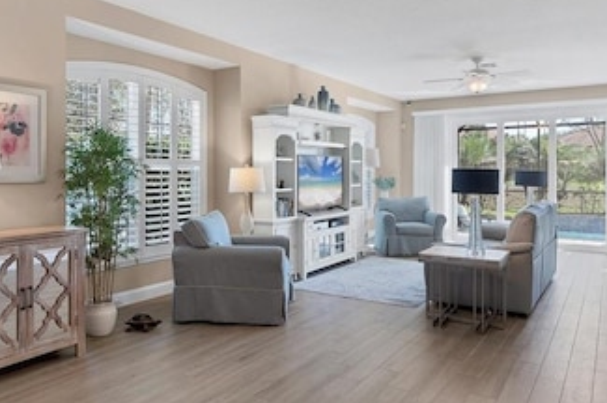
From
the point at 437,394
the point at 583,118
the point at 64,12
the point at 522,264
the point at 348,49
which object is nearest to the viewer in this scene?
the point at 437,394

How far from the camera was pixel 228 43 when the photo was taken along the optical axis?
5680mm

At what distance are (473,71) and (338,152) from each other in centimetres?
226

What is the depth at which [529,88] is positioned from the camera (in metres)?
8.77

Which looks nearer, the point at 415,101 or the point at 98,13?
the point at 98,13

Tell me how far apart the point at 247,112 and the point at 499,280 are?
323 centimetres

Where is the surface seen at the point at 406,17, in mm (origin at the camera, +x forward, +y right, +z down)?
(4775, 937, -1704)

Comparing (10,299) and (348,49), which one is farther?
(348,49)

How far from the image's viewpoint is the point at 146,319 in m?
4.47

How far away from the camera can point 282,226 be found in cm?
620

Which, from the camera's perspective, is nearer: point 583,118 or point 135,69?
point 135,69

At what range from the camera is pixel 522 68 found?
7.06 meters

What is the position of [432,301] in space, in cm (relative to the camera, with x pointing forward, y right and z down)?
(510, 122, 94)

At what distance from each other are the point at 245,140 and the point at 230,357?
9.48ft

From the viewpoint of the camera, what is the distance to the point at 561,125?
911cm

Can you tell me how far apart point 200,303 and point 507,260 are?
276cm

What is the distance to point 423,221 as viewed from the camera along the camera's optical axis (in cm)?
848

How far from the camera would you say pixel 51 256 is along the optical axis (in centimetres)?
361

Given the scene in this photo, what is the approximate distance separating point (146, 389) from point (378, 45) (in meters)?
4.28

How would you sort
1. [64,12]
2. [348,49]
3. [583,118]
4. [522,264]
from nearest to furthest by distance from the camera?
[64,12] < [522,264] < [348,49] < [583,118]

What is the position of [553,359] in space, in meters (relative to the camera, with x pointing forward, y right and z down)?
(3.84, 1.76, 1.11)

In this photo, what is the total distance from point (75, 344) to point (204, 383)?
1081 mm

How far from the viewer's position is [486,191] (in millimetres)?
5208
